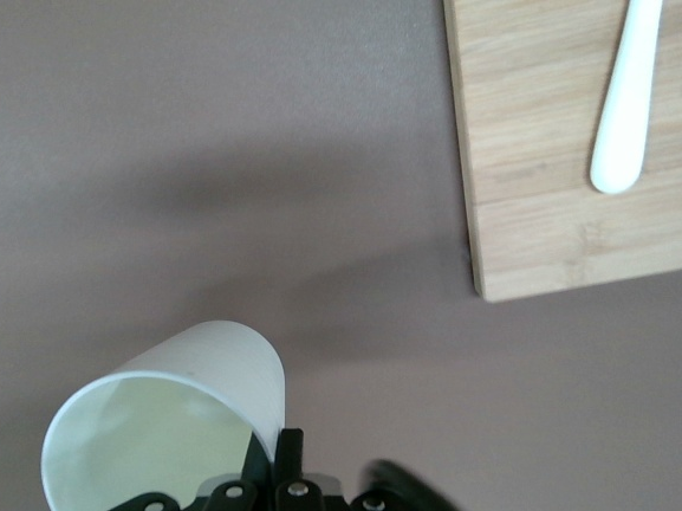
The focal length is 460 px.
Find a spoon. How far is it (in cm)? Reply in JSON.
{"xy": [624, 101], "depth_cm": 20.6}
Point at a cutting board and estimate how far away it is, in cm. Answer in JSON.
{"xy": [540, 191], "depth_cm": 22.6}
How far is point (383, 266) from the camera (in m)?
0.257
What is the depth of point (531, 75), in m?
0.209
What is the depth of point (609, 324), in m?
0.264
